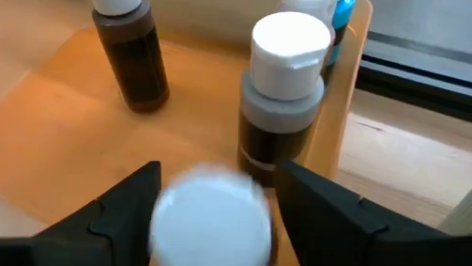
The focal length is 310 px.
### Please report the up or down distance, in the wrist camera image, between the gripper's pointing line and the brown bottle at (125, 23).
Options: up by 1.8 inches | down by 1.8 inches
up by 1.8 inches

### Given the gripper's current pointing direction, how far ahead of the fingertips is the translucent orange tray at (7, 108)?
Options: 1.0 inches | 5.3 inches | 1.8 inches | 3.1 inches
5.3 inches

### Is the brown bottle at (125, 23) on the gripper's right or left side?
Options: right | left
left

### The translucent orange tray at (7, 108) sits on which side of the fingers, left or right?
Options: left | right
left

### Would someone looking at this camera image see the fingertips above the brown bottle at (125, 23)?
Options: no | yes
no

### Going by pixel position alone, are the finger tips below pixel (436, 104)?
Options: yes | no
yes

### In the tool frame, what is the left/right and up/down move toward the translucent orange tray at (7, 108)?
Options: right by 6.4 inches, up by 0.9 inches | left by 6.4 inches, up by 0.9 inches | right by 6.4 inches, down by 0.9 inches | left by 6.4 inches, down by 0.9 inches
left by 6.4 inches, down by 0.9 inches

